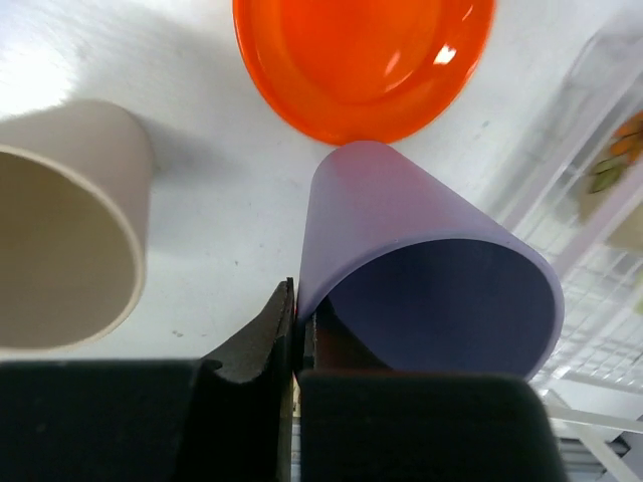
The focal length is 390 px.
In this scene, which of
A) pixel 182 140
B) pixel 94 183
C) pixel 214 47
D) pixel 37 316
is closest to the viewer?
pixel 94 183

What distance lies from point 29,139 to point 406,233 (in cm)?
12.4

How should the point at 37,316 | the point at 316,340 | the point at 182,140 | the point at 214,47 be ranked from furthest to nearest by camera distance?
the point at 182,140
the point at 214,47
the point at 37,316
the point at 316,340

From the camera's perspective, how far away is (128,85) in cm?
22.5

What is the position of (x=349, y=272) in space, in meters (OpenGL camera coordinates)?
(0.008, -0.008, -0.104)

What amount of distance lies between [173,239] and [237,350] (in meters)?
0.218

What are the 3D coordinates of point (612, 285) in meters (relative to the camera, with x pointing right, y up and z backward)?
(0.317, -0.046, -0.422)

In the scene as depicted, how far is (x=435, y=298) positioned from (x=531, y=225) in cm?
21.9

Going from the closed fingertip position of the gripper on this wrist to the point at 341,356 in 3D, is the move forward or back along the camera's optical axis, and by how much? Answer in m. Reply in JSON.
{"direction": "back", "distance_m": 0.069}

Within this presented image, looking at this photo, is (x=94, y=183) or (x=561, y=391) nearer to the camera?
(x=94, y=183)

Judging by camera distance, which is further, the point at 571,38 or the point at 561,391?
the point at 561,391

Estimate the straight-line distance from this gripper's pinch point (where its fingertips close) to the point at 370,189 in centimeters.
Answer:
4.6

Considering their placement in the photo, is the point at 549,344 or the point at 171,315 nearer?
the point at 549,344

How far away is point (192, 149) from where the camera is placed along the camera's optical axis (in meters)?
0.252

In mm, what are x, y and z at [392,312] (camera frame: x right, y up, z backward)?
(34, -33, -188)

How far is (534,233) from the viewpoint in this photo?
0.356 metres

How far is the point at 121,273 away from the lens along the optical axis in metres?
0.184

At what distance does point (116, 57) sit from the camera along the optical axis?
217mm

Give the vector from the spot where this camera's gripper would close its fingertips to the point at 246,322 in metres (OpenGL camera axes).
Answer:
(-0.057, -0.050, -0.186)

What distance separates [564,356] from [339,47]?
453 mm

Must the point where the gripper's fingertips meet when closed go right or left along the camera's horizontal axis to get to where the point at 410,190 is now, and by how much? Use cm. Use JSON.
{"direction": "right", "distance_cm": 3.8}

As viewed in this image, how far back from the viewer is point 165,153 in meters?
0.249

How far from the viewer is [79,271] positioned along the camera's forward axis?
0.192m

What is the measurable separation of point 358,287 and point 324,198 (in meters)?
0.051

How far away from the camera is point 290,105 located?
232mm

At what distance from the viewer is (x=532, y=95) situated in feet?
0.934

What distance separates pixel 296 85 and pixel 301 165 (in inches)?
2.19
